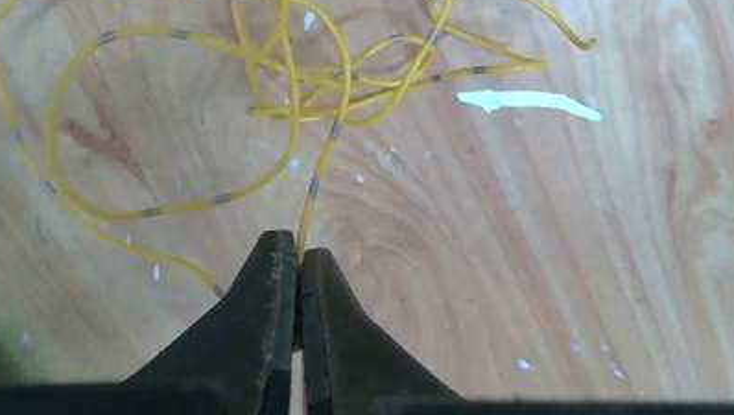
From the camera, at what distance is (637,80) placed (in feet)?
0.617

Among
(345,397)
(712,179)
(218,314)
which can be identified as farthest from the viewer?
(712,179)

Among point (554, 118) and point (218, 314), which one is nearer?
point (218, 314)

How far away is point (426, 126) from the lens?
0.188 m

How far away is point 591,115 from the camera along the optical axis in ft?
0.626

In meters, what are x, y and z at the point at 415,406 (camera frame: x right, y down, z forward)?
(0.002, 0.009, 0.035)

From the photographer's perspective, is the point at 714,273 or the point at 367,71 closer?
the point at 367,71

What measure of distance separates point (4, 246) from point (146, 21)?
69 millimetres

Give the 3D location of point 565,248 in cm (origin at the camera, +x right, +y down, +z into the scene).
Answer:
(4.9, 1.0, 20.5)

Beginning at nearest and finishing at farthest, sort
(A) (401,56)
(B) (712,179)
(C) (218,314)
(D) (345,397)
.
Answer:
(D) (345,397) → (C) (218,314) → (A) (401,56) → (B) (712,179)

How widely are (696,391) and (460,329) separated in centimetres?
7.0

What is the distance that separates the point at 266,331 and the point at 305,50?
0.095 metres

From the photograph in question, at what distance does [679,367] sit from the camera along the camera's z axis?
0.224 m

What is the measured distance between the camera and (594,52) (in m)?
0.184

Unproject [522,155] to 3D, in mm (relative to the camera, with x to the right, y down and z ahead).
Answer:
(37, -13, 194)

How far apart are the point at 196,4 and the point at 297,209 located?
5.5 cm

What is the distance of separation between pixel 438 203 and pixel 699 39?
70 millimetres

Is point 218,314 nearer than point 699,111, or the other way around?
point 218,314

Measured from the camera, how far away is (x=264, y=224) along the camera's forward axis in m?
0.195

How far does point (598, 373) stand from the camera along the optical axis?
223mm

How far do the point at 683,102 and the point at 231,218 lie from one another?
111mm

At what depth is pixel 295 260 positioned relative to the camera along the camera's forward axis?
0.131 m

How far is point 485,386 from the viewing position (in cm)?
22.2
